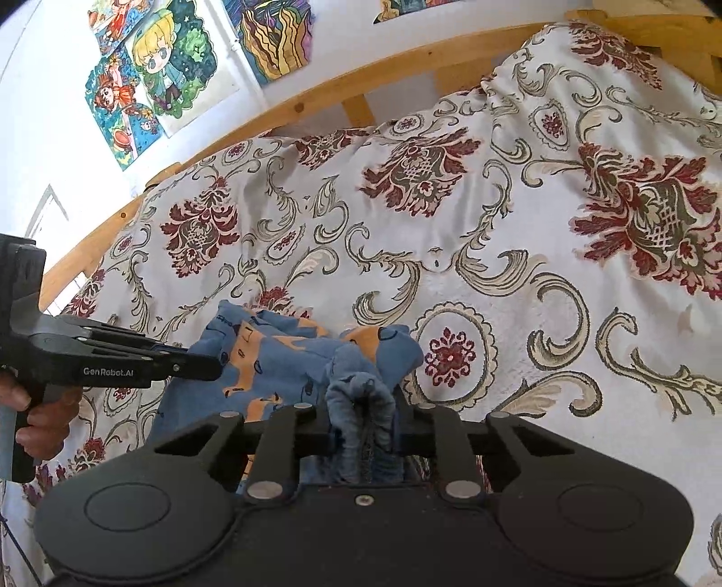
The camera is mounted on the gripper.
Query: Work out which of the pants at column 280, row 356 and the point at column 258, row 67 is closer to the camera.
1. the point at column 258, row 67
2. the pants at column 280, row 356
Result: 2. the pants at column 280, row 356
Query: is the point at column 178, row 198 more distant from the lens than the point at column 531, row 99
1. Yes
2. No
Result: 1. Yes
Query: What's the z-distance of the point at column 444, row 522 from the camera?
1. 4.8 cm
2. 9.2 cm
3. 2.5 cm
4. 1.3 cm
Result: 1. 4.8 cm
